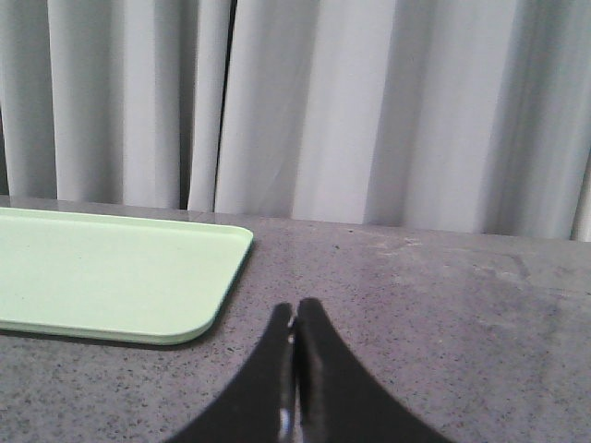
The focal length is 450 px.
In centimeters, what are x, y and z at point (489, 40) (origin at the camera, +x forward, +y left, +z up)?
(59.0, -25.3, 22.0)

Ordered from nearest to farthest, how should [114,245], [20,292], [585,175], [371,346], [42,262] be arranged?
[371,346]
[20,292]
[42,262]
[114,245]
[585,175]

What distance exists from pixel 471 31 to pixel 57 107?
57.9cm

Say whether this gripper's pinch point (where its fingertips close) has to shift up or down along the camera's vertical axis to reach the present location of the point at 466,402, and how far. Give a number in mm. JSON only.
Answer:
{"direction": "down", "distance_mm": 93}

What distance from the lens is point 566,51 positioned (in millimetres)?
596

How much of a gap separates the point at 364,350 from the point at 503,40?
0.455 meters

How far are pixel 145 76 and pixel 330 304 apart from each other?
42.6 centimetres

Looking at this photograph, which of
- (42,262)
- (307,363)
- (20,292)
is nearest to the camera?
(307,363)

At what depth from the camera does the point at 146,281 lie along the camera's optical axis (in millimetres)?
441

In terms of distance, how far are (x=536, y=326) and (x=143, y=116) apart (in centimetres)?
55.3

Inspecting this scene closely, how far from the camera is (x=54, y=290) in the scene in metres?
0.411

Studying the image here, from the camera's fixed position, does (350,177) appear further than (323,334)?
Yes

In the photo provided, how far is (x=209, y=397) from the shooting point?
0.952 feet

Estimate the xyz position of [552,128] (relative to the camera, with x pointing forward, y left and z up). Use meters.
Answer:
(0.624, -0.354, 0.112)

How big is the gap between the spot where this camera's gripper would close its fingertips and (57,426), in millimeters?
217

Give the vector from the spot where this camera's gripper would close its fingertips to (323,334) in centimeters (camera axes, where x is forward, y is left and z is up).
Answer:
(-2.3, -0.3, 0.7)

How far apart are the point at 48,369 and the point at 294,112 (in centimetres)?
44.7

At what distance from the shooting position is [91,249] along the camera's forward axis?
50.8cm

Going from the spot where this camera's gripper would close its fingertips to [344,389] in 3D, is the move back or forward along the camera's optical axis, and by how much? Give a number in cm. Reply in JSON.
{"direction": "back", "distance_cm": 4.3}

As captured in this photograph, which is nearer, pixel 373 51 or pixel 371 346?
pixel 371 346

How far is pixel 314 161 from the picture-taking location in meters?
0.661

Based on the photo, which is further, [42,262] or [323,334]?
[42,262]

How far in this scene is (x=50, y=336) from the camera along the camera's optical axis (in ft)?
1.137

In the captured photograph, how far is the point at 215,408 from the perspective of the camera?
0.070 meters

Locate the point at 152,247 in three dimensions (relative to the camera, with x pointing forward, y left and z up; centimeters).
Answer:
(52.8, 16.2, -4.3)

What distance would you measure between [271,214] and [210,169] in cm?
11.4

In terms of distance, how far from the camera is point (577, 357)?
358mm
